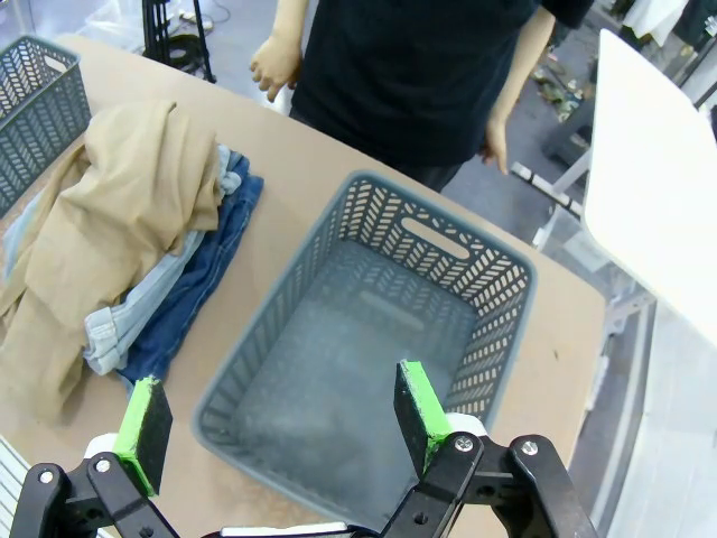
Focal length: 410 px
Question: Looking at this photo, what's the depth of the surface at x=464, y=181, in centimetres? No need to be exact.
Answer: Around 160 cm.

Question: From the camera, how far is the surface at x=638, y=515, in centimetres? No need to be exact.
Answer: Around 103 cm.

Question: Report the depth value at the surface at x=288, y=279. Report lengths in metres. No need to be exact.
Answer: Around 0.36 m.

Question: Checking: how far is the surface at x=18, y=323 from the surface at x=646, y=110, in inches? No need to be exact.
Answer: Around 54 in.

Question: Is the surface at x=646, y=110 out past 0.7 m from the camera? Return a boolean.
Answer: True

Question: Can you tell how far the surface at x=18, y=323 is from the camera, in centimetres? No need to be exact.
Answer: Around 31 cm.

